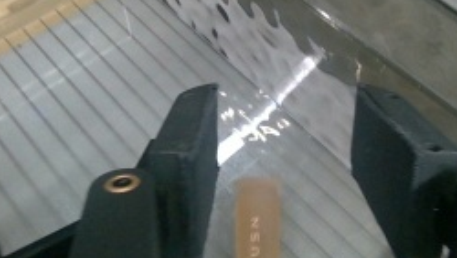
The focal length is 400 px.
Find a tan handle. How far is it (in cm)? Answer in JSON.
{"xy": [256, 215], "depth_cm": 17.5}
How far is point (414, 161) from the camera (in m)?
0.070
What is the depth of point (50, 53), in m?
0.211
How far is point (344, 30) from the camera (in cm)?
14.0
